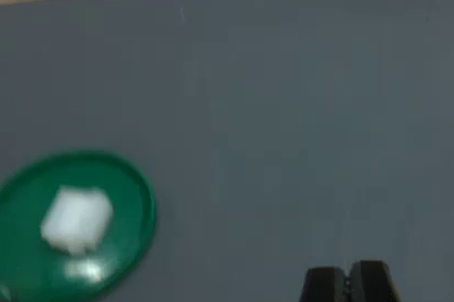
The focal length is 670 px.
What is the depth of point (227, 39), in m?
0.402
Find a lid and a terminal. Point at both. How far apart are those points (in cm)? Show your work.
Lid: at (28, 270), depth ≈ 31.9 cm
Terminal: at (75, 220), depth ≈ 31.6 cm
Difference across the image ≈ 3.3 cm
Depth difference = 31.9 - 31.6 = 0.3 cm
Distance = sqrt(difference across the image^2 + depth difference^2) = sqrt(3.3^2 + 0.3^2) = 3.3 cm
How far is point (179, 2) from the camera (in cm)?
42.5
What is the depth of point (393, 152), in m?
0.346
